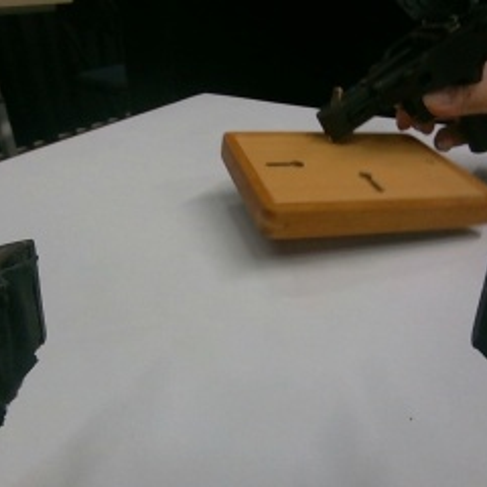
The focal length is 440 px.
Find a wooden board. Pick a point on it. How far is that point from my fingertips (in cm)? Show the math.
Where the fingertips would meet: at (254, 273), depth: about 11.4 cm
Wooden board: at (368, 185), depth: about 29.0 cm
Forward = object depth - fingertip depth = 29.0 - 11.4 = 17.6 cm
Right of the fingertips: about 9.0 cm
Down from the fingertips: about -4.6 cm
Total distance = sqrt(forward^2 + right^2 + down^2) = sqrt(17.6^2 + 9.0^2 + (-4.6)^2) = 20.3 cm
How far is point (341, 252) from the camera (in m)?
0.30
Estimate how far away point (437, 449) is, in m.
0.17
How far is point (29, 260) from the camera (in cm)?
8.4
